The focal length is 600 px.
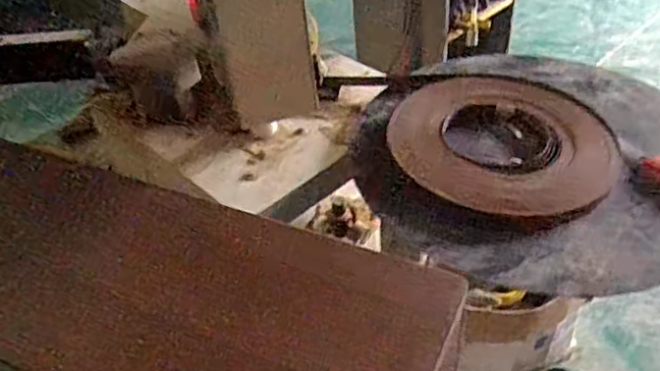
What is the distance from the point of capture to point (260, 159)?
996mm

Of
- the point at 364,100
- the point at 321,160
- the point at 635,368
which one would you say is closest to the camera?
the point at 321,160

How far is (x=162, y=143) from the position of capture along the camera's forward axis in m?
1.081

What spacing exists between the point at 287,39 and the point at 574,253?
469mm

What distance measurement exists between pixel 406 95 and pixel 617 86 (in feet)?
1.256

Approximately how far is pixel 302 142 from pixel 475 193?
1.039ft

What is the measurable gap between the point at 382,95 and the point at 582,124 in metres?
0.342

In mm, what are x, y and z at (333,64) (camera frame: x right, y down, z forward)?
(7, -244, 1204)

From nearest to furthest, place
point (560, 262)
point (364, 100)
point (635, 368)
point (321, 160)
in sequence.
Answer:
point (560, 262) → point (321, 160) → point (364, 100) → point (635, 368)

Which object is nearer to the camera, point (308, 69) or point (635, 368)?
point (308, 69)

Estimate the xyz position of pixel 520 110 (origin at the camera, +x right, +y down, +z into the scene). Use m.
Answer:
(0.321, -0.127, 1.009)

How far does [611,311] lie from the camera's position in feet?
5.649

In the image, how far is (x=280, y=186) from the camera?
947 mm

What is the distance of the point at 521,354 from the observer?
1.435 metres

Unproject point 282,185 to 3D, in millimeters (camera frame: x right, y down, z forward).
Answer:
(-75, 1, 948)

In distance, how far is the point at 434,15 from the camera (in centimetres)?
142.1

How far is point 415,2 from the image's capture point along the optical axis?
141.9 cm

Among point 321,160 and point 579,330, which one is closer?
point 321,160

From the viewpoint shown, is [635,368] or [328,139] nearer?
[328,139]

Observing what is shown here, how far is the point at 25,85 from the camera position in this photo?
1.180 metres

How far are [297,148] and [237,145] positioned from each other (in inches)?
4.15

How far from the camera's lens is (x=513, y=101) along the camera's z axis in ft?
3.372

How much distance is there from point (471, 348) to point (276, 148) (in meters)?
0.743
